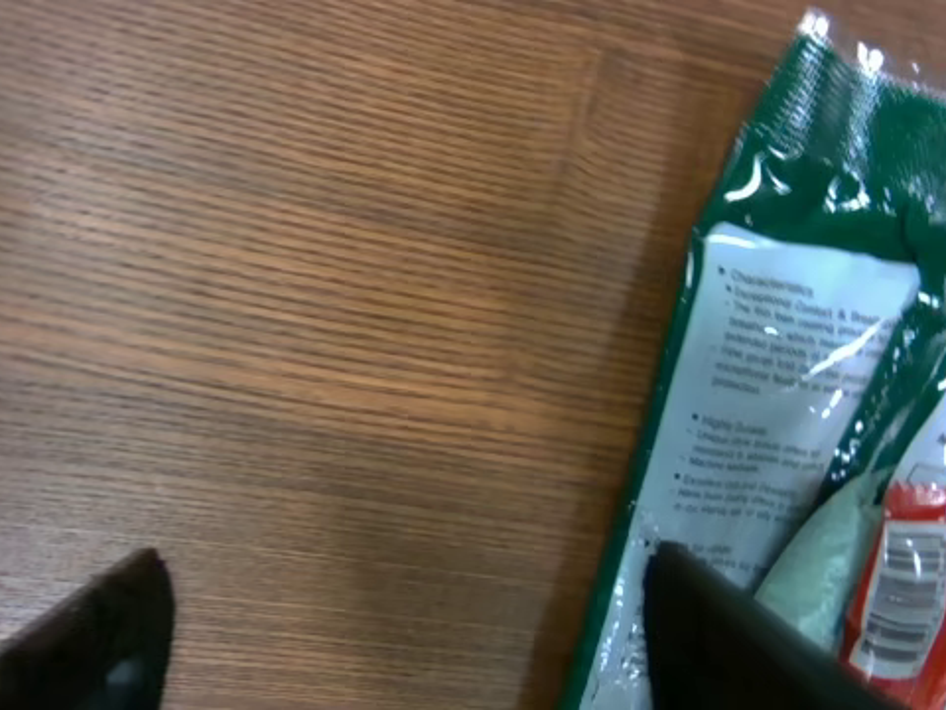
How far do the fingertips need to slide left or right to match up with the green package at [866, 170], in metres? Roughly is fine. Estimate: 0.11 metres right.
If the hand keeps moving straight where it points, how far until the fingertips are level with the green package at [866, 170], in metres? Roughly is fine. 0.08 metres or so.
